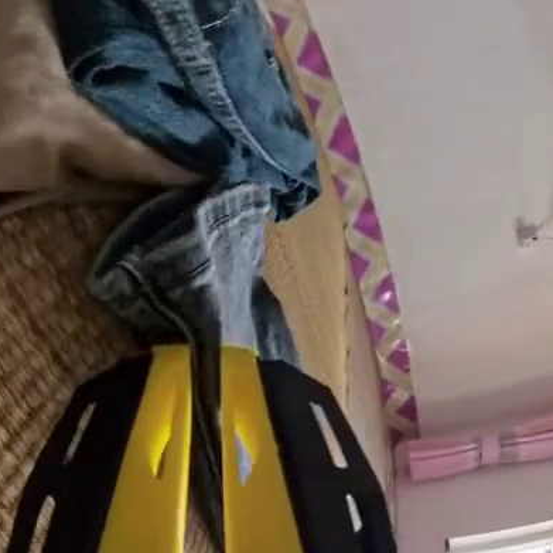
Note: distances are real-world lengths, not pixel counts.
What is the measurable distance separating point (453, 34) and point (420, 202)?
0.73 m

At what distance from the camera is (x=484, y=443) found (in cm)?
191.9

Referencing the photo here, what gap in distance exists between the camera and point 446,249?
1.80 meters

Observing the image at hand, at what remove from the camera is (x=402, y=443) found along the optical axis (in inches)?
88.37

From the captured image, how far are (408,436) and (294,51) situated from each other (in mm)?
2165

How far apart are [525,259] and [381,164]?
0.83 m

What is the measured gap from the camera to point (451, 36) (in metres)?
1.40

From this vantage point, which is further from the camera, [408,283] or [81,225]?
[408,283]

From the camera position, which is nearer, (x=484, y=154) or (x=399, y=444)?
(x=484, y=154)

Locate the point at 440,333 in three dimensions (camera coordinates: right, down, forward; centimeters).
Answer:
(85.8, 27.0, 198.6)

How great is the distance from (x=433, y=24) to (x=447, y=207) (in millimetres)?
771

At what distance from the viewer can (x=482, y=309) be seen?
6.200 feet

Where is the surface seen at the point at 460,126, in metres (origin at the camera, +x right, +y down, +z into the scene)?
(0.782, -0.639, 1.563)

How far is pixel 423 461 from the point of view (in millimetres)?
1980

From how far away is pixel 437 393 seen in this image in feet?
7.03

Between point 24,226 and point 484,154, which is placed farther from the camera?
point 484,154

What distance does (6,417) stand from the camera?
0.10m

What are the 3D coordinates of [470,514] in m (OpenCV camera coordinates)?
(1.062, 1.174, 1.723)

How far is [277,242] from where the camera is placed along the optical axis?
507 mm

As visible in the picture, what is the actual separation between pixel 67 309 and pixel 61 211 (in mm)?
44

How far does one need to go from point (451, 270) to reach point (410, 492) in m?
1.21

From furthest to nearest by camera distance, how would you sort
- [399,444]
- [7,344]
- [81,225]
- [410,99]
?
[399,444], [410,99], [81,225], [7,344]

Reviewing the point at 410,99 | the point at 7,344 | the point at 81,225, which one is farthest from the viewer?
the point at 410,99
